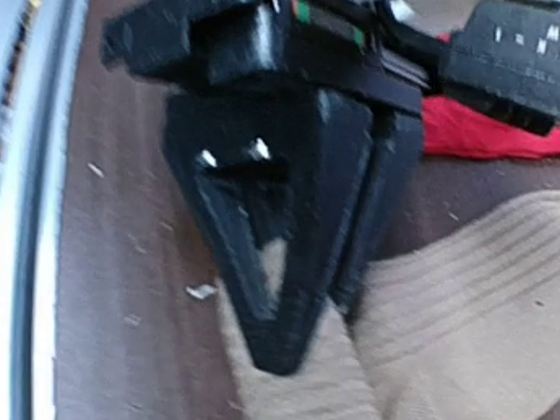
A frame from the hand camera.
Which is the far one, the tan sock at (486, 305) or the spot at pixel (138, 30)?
tan sock at (486, 305)
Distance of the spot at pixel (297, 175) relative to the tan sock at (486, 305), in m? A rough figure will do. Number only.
0.11
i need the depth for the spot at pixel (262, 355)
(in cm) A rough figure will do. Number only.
16
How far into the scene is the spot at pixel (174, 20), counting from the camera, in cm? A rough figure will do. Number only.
13
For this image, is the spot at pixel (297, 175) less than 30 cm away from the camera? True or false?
True.
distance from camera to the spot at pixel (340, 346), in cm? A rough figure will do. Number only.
15
